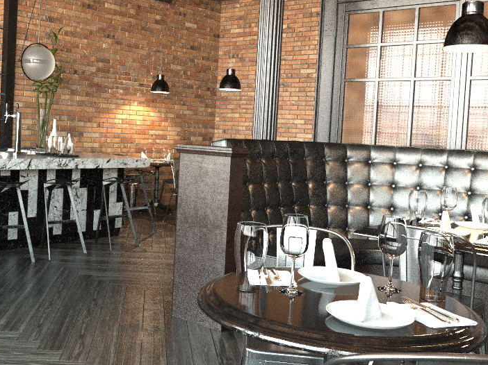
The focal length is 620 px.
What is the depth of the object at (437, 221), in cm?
379.0
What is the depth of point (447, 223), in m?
3.246
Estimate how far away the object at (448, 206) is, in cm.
350.9
